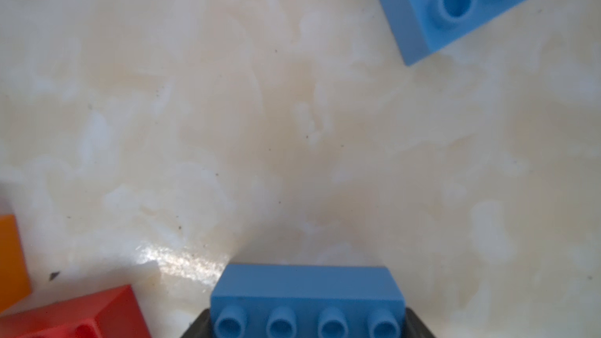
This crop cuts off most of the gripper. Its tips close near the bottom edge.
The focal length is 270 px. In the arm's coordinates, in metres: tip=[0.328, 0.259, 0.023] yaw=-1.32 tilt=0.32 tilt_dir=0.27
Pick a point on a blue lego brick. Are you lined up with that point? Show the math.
Blue lego brick: at (308, 325)
Where the gripper would land: (308, 330)
Error right in the image ≈ 0.000 m
Error up in the image ≈ 0.008 m
Image right, in the arm's axes = (cos(yaw), sin(yaw)) = (cos(-1.32), sin(-1.32)) = (0.248, -0.969)
Image up, in the arm's axes = (-sin(yaw), cos(yaw)) = (0.969, 0.248)
Move = error right · image right + error up · image up = 0.000 · (0.248, -0.969) + 0.008 · (0.969, 0.248) = (0.008, 0.002) m
Target = tip + move = (0.328, 0.259) + (0.008, 0.002) = (0.336, 0.261) m
Length of the move = √(0.008² + 0.002²) = 0.008 m
Lined up (within 0.02 m)? 0.008 < 0.02, so yes
